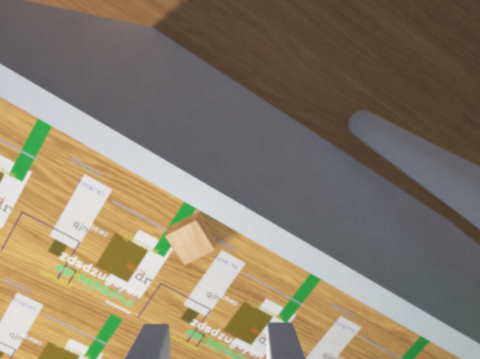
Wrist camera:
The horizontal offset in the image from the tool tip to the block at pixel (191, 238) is 49mm to the left.
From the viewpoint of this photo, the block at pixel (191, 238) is 425mm away.
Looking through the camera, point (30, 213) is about 434mm away.
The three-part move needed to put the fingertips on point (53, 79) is 130mm to the left, 92mm up and 166mm forward.
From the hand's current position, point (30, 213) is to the left.
